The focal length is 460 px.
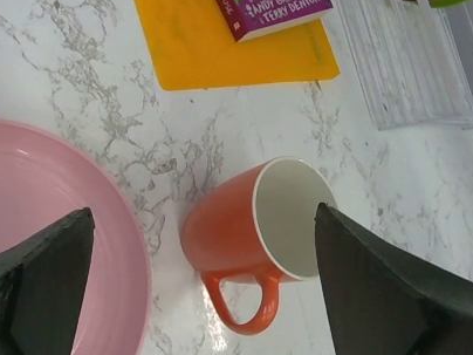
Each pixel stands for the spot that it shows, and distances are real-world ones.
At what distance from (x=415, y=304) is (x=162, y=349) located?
284 mm

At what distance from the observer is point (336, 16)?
595mm

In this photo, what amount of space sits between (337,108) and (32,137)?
363 mm

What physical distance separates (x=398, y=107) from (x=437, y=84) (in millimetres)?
139

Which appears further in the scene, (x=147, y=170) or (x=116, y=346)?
(x=147, y=170)

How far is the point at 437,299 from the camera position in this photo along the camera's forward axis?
77mm

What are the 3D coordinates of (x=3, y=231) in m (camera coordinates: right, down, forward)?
(-0.147, 0.034, 0.281)

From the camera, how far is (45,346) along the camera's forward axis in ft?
0.34

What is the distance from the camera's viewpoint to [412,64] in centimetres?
69.0

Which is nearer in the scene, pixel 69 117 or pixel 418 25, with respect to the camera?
pixel 69 117

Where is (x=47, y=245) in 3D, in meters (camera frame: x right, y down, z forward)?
(-0.044, 0.016, 0.105)

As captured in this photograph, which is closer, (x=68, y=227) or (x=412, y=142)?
(x=68, y=227)

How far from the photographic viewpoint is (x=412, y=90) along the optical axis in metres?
0.67

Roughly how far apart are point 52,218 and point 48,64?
0.12m

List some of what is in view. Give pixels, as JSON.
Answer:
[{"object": "orange-and-white mug", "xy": [264, 229]}]

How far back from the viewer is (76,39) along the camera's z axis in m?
0.35

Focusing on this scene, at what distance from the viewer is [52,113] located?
32.2 cm

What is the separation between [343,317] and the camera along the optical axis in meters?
0.12
